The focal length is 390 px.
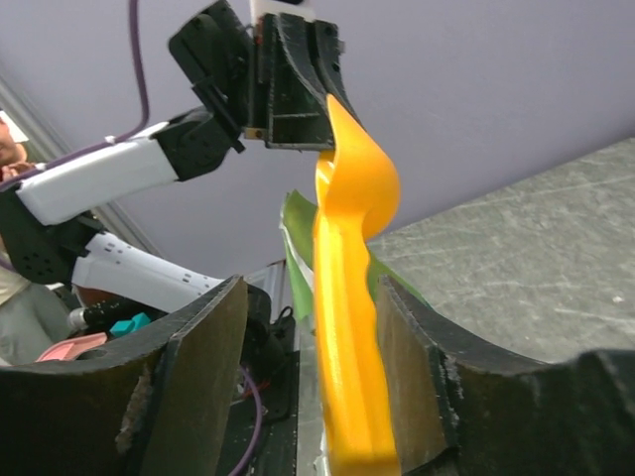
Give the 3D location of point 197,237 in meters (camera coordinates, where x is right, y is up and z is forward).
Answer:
(-0.274, -0.003, 0.836)

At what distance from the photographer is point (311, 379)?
57.5 cm

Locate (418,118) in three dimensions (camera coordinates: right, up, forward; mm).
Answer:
(171, 217, 715)

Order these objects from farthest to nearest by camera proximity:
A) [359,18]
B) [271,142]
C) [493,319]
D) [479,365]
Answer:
1. [359,18]
2. [493,319]
3. [271,142]
4. [479,365]

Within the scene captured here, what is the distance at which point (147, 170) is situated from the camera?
411 mm

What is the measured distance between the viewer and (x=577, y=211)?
2.020 ft

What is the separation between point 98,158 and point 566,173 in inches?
29.24

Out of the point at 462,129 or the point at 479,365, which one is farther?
the point at 462,129

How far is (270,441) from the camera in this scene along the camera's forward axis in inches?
20.32

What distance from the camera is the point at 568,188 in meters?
0.668

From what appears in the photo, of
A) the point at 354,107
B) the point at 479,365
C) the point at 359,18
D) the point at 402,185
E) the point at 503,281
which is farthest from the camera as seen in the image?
the point at 402,185

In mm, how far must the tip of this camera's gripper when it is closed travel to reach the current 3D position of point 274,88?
202

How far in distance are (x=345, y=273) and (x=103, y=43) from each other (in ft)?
2.232

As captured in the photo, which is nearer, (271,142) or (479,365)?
(479,365)

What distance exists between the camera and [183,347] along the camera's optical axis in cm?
8.5

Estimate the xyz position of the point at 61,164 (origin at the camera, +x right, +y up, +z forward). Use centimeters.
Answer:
(-30.3, 8.3, 44.3)

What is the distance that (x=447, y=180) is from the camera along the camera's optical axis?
782 millimetres

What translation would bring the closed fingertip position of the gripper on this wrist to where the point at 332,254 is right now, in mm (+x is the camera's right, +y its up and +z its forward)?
(8, 11, 8)

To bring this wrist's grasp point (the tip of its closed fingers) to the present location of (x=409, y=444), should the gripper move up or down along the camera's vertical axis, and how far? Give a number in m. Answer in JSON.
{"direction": "down", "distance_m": 0.032}

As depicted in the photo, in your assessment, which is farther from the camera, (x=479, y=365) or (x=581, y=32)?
(x=581, y=32)

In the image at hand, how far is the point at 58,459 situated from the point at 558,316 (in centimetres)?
54.7

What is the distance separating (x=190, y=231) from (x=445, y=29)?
0.618 m

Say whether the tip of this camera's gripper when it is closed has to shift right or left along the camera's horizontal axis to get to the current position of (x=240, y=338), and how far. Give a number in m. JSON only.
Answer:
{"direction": "left", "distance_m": 0.025}

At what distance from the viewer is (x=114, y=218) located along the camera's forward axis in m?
0.777

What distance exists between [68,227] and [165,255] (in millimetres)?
396

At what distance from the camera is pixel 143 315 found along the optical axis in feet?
2.517

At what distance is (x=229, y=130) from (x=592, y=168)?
0.644m
